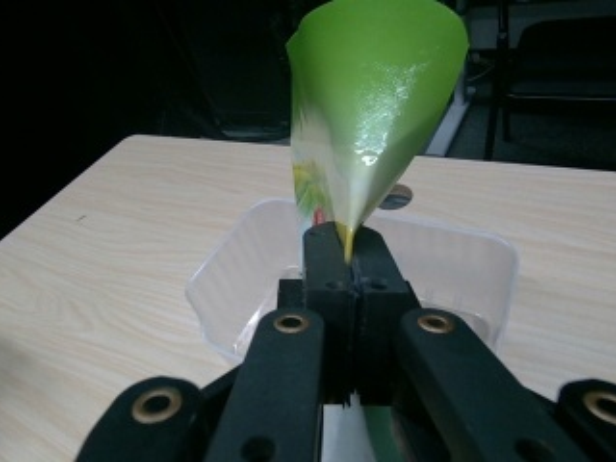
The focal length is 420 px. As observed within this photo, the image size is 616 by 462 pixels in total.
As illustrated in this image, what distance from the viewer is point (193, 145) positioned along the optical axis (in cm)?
71.4

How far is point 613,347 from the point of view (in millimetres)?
326

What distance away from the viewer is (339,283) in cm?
8.1

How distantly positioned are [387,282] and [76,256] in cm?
58.1

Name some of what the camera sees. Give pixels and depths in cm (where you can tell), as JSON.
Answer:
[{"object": "container", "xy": [461, 264], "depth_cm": 34.6}, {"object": "bag", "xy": [370, 106]}]

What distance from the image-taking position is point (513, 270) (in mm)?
297

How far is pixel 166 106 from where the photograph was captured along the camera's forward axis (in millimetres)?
1685

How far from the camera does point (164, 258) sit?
0.516 metres

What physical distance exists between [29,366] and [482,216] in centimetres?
51.1

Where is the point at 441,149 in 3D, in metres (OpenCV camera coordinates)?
(0.499, -0.306, 1.568)

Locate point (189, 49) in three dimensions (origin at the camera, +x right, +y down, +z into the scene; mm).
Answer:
(-475, -731, 1665)

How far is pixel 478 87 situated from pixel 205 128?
1.181 meters

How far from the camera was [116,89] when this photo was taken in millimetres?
1496

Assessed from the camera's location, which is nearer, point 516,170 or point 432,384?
point 432,384

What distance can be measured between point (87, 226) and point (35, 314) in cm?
15.6

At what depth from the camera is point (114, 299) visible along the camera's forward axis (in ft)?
1.588

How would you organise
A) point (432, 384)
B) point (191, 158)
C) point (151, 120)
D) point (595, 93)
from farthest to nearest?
1. point (151, 120)
2. point (595, 93)
3. point (191, 158)
4. point (432, 384)

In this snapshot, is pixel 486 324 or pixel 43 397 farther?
pixel 43 397
